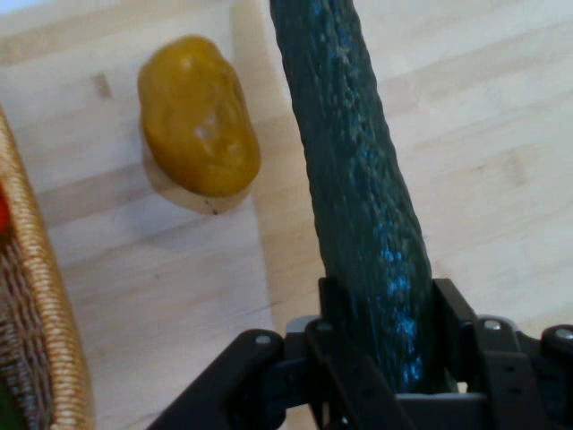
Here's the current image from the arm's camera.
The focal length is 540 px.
### the yellow pepper @ column 199, row 117 how wide
(Unit: cm)
5.7 centimetres

### What depth would a depth sensor at the camera report for the cucumber @ column 358, row 179 (cm)?
16.9 centimetres

### How long is the yellow pepper @ column 199, row 117 at its longest point (cm)?
8.9 centimetres

### The yellow pepper @ column 199, row 117 is how far from the camera (cm)?
28.2 centimetres

